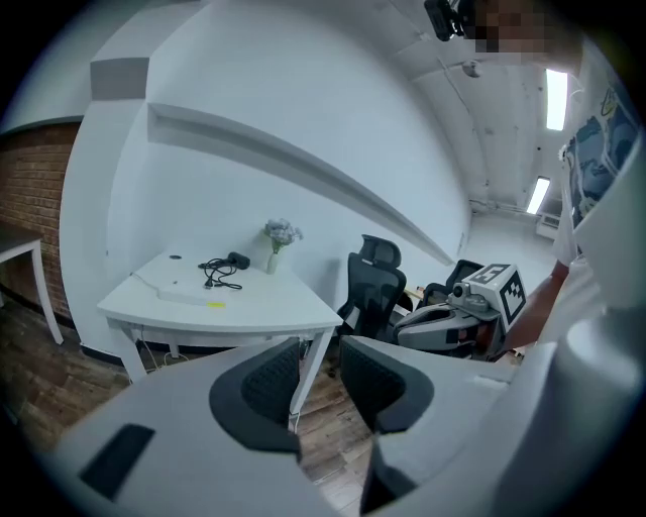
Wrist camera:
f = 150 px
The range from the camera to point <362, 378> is 0.073 m.
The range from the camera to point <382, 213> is 1.470 m.
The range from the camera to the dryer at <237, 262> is 0.793 m.
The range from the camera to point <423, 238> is 1.969 m.
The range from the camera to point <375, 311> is 1.009 m.
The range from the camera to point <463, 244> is 3.101 m.
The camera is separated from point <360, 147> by 0.984 m.
